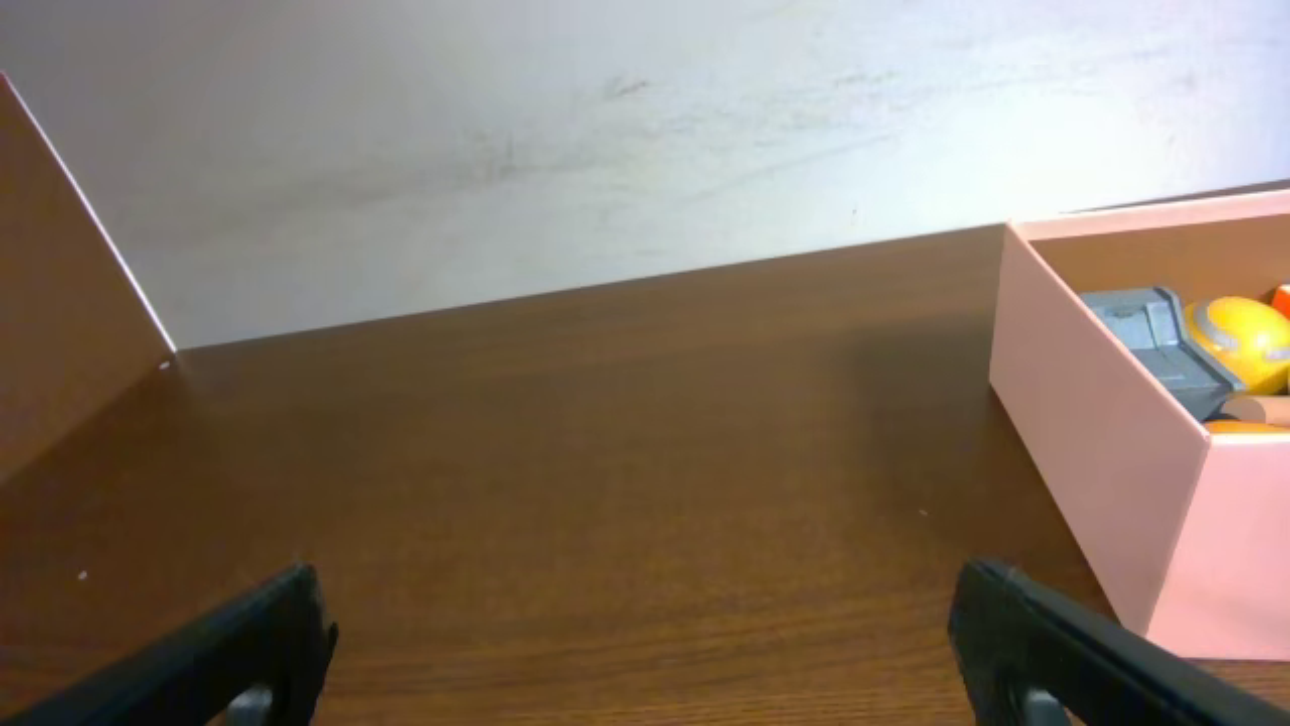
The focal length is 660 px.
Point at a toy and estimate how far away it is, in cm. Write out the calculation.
Position in the image: (1139, 313)
Endpoints: (1121, 290), (1224, 398)
Span in the image = √((1224 - 1121)² + (398 - 290)²) = 149 px
Real span ≈ 6.6 cm
Distance from the camera = focal length × real span / span in the image = 660 × 6.6 / 149 = 29.2 cm
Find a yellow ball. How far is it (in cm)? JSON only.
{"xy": [1238, 329], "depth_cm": 30.9}
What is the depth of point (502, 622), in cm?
30.7
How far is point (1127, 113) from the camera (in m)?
0.541
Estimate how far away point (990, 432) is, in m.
0.361
